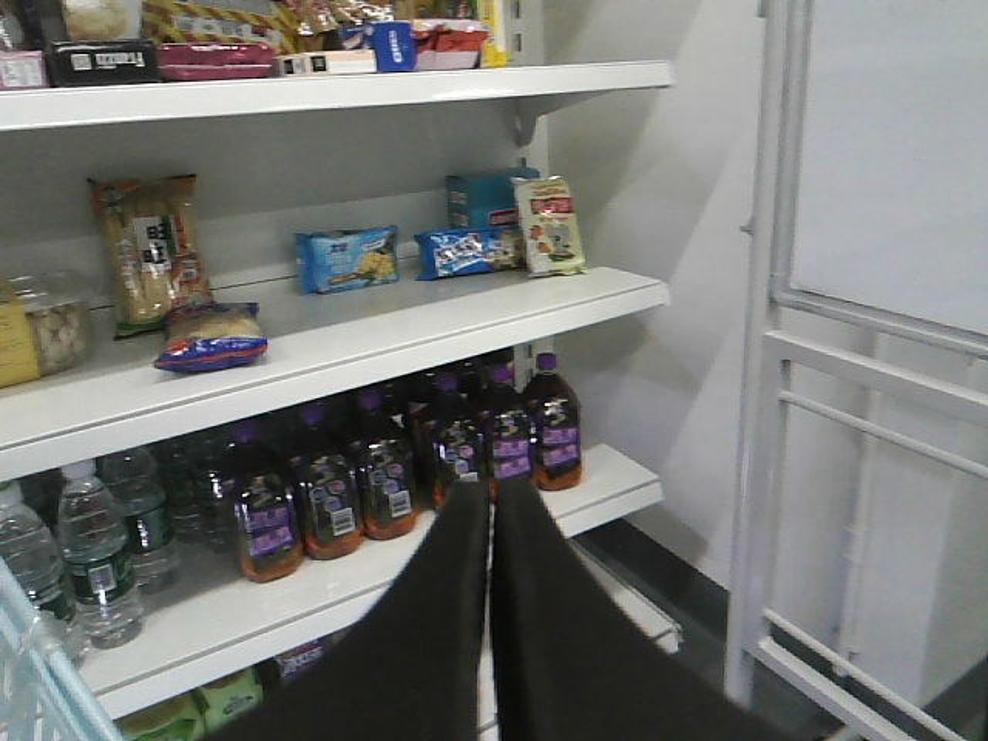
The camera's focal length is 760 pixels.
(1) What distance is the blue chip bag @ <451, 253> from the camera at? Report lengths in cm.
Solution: 114.0 cm.
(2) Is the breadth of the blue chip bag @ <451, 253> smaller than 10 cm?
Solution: Yes.
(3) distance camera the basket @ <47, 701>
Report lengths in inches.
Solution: 13.4 in.
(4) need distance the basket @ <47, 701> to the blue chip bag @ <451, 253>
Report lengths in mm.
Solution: 864 mm.
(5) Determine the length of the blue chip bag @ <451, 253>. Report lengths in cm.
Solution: 16.4 cm.
